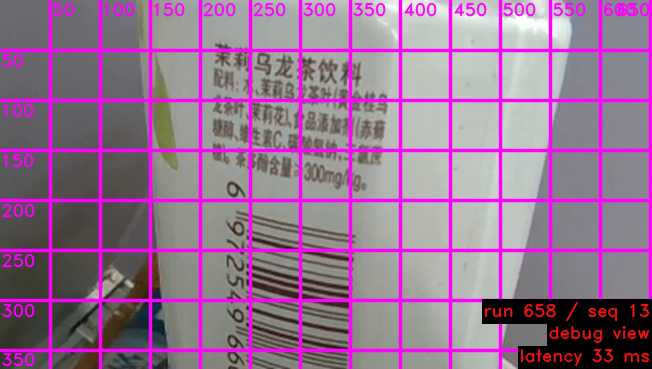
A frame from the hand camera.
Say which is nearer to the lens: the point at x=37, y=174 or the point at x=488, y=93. The point at x=488, y=93, I think.
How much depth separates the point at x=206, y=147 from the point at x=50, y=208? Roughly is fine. My estimate is 359 millimetres.
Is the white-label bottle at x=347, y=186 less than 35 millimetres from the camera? No
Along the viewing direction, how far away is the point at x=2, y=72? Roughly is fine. Roughly 286 millimetres.
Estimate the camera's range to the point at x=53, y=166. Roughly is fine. Looks like 396 millimetres.
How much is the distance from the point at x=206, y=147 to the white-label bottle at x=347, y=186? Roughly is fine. ~17 millimetres
